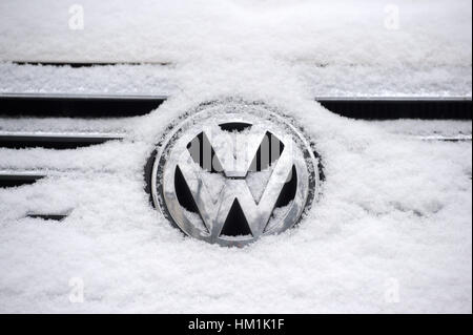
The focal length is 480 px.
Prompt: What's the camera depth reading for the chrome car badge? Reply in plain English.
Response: It's 381 millimetres away.

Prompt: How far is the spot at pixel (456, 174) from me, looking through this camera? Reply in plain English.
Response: Estimated at 383 millimetres.

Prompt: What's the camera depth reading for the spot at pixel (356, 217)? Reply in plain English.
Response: Roughly 383 millimetres from the viewpoint.

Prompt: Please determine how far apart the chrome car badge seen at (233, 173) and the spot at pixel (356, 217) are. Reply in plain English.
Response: It's about 104 millimetres.

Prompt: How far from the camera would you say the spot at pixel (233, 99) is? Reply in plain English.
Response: 388 millimetres, roughly.

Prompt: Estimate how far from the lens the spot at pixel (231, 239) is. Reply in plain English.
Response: About 384 millimetres.

